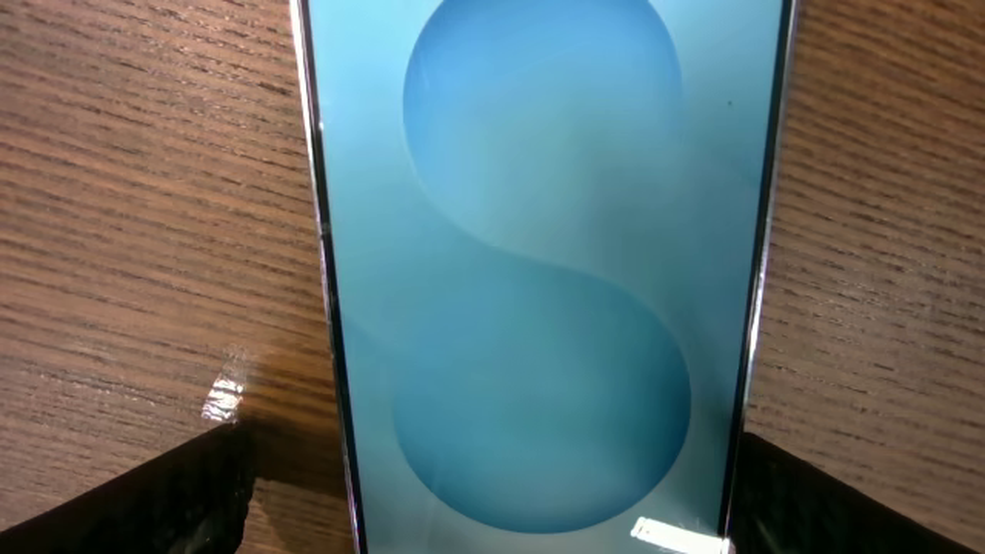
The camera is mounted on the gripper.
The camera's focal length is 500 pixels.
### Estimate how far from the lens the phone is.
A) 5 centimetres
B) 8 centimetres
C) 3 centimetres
B)

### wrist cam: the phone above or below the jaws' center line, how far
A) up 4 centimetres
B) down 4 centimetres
A)

